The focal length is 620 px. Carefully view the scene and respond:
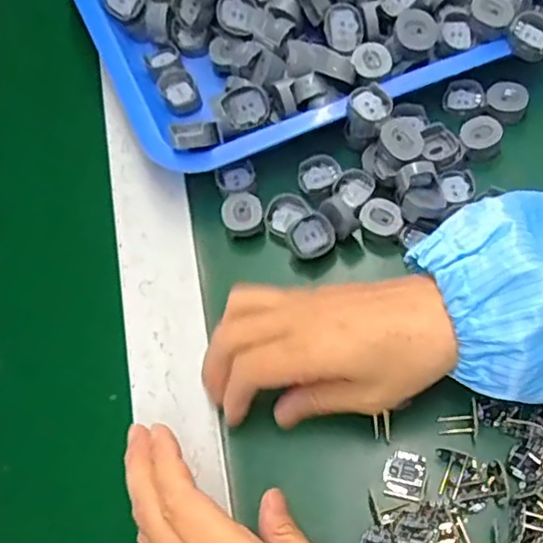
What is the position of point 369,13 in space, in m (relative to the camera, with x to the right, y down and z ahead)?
(0.069, -0.163, 0.445)

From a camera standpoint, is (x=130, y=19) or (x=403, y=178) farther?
(x=130, y=19)

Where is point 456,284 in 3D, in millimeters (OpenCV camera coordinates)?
(91, 6, 297)

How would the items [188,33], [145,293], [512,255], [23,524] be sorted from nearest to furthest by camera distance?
[512,255] < [23,524] < [145,293] < [188,33]

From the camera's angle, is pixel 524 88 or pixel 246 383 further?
pixel 524 88

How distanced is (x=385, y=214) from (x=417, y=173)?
33mm

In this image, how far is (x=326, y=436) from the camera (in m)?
0.355

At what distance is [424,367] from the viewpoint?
0.992 ft

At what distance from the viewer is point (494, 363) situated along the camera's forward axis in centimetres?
28.8

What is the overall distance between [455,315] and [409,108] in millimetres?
201

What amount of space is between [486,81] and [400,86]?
0.064 meters

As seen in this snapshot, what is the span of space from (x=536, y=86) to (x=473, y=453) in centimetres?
27.0

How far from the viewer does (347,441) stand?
35.2 cm

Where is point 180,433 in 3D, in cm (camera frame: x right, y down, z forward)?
(-5.1, 9.5, 36.3)

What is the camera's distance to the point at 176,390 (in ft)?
1.241

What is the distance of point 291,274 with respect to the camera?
419 millimetres

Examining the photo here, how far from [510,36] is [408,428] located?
27.3cm

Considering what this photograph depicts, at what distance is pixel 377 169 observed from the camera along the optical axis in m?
0.420

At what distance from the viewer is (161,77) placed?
49.5cm

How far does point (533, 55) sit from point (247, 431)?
31.0 centimetres

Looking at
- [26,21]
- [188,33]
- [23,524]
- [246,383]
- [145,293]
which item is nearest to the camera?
[246,383]

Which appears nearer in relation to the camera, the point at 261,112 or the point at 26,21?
the point at 261,112

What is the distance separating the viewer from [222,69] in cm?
49.1
